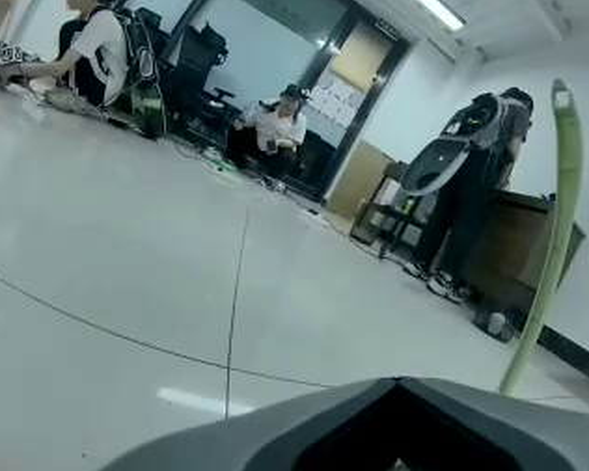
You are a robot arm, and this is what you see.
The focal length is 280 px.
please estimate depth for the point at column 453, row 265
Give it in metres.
The point at column 453, row 265 sits about 1.449 metres away.

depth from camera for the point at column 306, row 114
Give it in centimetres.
Somewhere near 346.9 centimetres.

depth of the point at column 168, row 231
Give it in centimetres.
Close to 60.5 centimetres.

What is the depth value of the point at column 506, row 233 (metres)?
The point at column 506, row 233 sits about 1.258 metres away.

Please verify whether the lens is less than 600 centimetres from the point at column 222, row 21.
yes

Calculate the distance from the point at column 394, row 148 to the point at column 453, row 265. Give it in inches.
Straight line: 91.1 inches.

